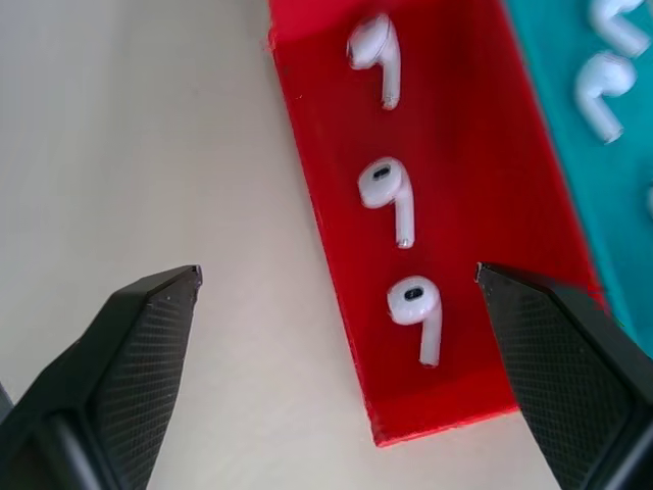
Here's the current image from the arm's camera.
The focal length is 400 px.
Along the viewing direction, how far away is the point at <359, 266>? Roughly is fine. about 16 centimeters
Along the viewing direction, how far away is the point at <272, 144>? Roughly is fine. about 17 centimeters
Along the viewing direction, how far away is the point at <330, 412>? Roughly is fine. about 15 centimeters
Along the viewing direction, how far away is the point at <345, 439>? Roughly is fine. about 15 centimeters
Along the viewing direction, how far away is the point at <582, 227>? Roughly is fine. about 13 centimeters
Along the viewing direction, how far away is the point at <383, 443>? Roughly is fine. about 13 centimeters
